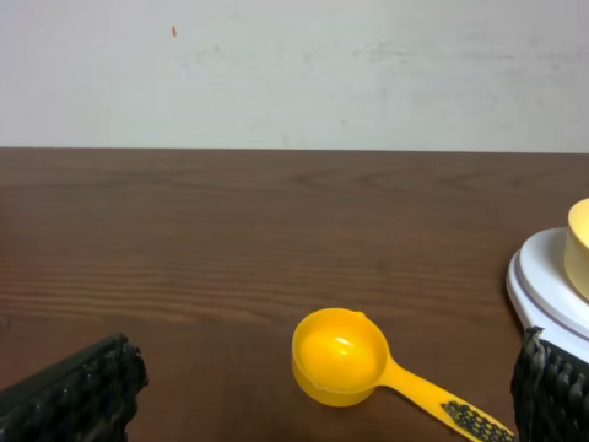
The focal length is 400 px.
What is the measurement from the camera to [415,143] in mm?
594

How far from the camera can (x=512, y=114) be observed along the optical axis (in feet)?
1.828

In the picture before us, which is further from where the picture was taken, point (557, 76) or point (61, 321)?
point (557, 76)

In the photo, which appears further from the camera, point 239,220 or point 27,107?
point 27,107

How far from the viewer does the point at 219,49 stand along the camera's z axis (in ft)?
1.802

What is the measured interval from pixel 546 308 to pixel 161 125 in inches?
21.69

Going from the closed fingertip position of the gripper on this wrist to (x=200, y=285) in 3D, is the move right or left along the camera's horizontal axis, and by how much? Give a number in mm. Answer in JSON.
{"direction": "left", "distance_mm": 90}

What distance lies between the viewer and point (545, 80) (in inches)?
20.80

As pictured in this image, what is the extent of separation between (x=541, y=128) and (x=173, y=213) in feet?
1.748

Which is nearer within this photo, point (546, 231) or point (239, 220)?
point (546, 231)

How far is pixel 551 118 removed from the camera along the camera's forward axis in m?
0.555

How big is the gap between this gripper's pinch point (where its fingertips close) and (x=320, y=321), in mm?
191

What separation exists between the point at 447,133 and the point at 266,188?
288 mm

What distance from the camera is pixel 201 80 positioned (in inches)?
22.58

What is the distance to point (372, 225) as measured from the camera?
1.428ft

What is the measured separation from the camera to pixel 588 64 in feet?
1.678

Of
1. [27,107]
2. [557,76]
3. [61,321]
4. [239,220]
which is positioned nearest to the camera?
[61,321]

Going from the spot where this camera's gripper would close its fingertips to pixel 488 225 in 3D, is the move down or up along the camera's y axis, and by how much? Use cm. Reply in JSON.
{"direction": "up", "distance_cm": 2.9}

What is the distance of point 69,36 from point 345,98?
381mm

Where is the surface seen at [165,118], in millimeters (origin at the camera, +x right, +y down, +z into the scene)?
(-189, -152, 608)

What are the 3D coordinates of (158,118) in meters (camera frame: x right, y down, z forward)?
(-0.199, -0.152, 0.609)

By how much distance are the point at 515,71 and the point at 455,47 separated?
0.311 ft

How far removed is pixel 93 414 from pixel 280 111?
1.782 ft

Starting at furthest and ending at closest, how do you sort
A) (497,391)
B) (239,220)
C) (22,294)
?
(239,220), (22,294), (497,391)

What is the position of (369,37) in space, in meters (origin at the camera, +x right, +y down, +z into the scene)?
(0.101, -0.245, 0.522)

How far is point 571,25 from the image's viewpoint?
489mm

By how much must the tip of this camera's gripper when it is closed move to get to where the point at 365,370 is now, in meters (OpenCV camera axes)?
(0.041, 0.068, 0.175)
